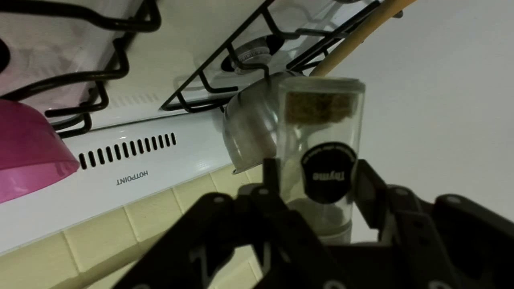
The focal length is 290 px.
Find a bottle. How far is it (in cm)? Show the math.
Location: (322, 100)
Opposite edges: (278, 158), (356, 162)
Size in pixels = sqrt((356 - 278)^2 + (162 - 158)^2) = 78 px
Real size: about 3.8 cm
Distance from the camera = focal length * real size / size in pixels = 290 * 3.8 / 78 = 14.1 cm
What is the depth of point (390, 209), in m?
0.116
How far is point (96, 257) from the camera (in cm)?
40.7
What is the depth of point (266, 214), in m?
0.103
